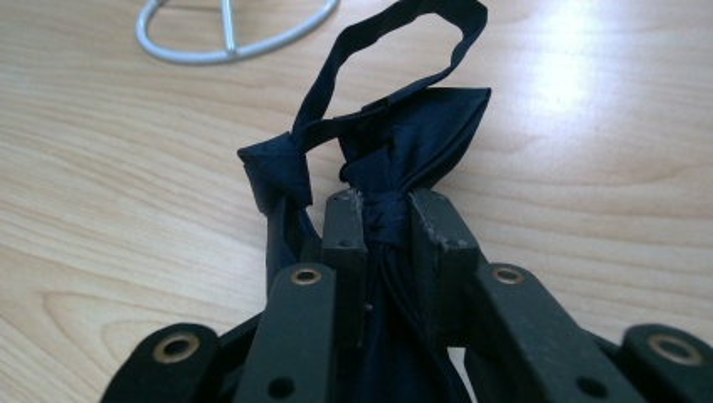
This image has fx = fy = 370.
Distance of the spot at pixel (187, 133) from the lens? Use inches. 7.0
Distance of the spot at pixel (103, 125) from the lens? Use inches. 7.4
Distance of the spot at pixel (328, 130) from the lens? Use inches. 4.7
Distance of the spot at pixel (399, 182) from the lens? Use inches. 4.4
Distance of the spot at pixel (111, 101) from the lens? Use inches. 7.9
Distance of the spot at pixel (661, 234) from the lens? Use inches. 4.8
